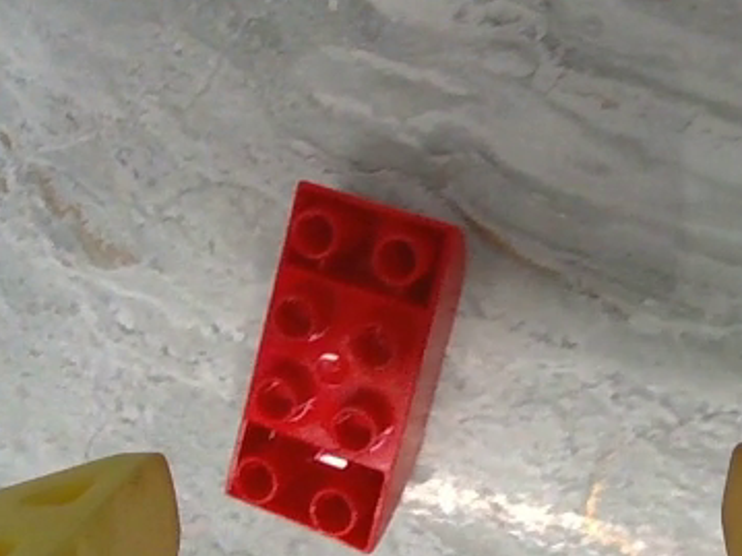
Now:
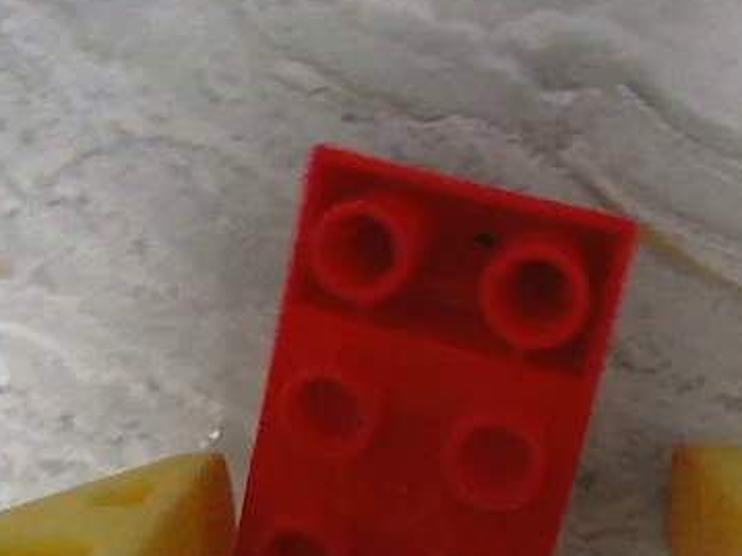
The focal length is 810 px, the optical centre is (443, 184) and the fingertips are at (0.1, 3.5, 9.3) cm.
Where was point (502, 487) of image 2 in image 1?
[388, 363]
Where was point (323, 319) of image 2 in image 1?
[295, 270]
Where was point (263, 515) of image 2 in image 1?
[267, 381]
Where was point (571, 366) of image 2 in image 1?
[421, 302]
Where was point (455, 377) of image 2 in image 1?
[361, 303]
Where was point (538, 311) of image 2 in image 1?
[400, 268]
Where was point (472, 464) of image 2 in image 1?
[367, 349]
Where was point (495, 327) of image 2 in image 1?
[377, 276]
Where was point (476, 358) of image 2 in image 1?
[371, 294]
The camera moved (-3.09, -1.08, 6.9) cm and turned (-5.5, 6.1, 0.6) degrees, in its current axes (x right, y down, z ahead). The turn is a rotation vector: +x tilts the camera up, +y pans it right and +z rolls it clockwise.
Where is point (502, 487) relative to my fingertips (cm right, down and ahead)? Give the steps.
Same point in image 1: (388, 363)
Lens distortion: small
Without the rotation = (388, 363) rotated by (5.5, -6.1, -0.6) degrees = (303, 286)
Disparity in y = 286 - 487 = -201 px
Pixels from centre = 286 - 184 = 102 px
Depth = (focal length * move down - pixels from centre * move ahead) / disparity = (810 * (-1.08) - 102 * 6.9) / (-201) = (-874.8 - 703.8) / (-201) = -1578.6 / (-201) = 7.9 cm
Right of the camera = (x - centre x) * depth / focal length = (502 - 443) * 7.9 / 810 = 0.6 cm
Down from the camera = (y - centre y) * depth / focal length = (487 - 184) * 7.9 / 810 = 3.0 cm
Offset = (right, down, depth) - fingertips = (0.6, 3.0, 7.9) - (0.1, 3.5, 9.3) = (0.5, -0.5, -1.4) cm
Between the fingers? maybe
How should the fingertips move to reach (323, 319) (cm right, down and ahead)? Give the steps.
Same point in image 1: (295, 270)
Lens distortion: small
Without the rotation = (295, 270) rotated by (5.5, -6.1, -0.6) degrees = (205, 195)
Disparity in y = 195 - 319 = -124 px
Pixels from centre = 195 - 184 = 11 px
Depth = (focal length * move down - pixels from centre * move ahead) / disparity = (810 * (-1.08) - 11 * 6.9) / (-124) = (-874.8 - 75.9) / (-124) = -950.7 / (-124) = 7.7 cm
Right of the camera = (x - centre x) * depth / focal length = (323 - 443) * 7.7 / 810 = -1.1 cm
Down from the camera = (y - centre y) * depth / focal length = (319 - 184) * 7.7 / 810 = 1.3 cm
Offset = (right, down, depth) - fingertips = (-1.1, 1.3, 7.7) - (0.1, 3.5, 9.3) = (-1.2, -2.2, -1.6) cm
Between the fingers? no
